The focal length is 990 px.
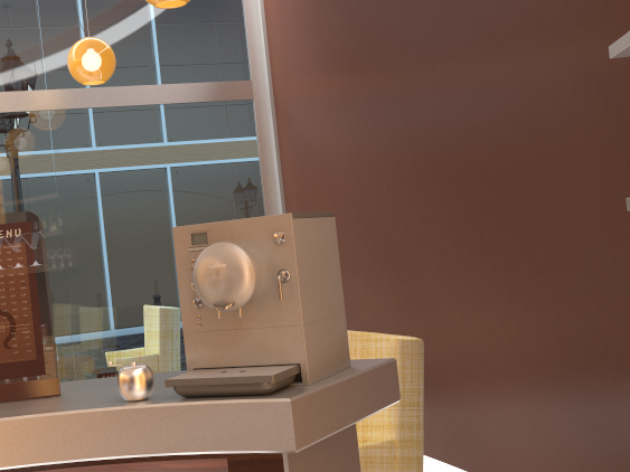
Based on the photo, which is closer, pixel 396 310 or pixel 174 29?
pixel 396 310

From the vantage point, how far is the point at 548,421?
4.42m

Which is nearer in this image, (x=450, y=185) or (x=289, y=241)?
(x=289, y=241)

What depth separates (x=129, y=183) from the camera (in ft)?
23.1

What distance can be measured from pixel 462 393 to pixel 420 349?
70.2 inches

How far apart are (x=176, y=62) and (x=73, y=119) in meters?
0.88

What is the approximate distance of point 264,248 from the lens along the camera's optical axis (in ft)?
6.48

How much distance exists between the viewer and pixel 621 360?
371 cm

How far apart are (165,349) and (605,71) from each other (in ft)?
14.1

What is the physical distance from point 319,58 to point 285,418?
504 cm

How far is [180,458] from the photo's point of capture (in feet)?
6.35

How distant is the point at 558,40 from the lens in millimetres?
3948

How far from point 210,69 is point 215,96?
20 centimetres

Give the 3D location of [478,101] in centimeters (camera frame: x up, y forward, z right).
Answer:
(64, 476, 77)

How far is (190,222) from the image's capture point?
23.6ft

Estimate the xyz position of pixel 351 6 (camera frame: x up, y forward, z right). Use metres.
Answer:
(1.40, 6.09, 0.22)

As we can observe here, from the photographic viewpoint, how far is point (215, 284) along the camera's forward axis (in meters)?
1.93

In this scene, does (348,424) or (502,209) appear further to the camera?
(502,209)

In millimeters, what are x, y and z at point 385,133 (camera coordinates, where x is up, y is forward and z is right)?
(597, 5839, 407)

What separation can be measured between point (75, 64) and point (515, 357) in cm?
310

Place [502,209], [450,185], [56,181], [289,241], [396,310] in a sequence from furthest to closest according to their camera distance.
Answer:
[56,181] > [396,310] > [450,185] > [502,209] > [289,241]

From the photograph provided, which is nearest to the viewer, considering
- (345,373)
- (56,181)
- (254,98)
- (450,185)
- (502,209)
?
(345,373)

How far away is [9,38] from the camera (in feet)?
22.1
